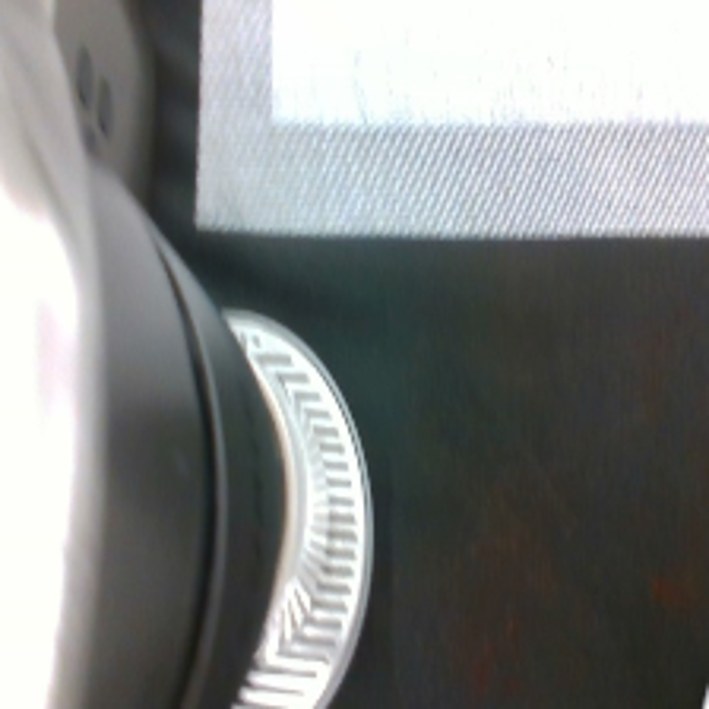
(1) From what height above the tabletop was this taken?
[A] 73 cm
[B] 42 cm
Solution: [B]
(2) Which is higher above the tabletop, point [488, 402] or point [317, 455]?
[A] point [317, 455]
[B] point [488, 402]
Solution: [A]
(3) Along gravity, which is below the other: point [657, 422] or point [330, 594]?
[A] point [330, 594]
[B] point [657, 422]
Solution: [B]
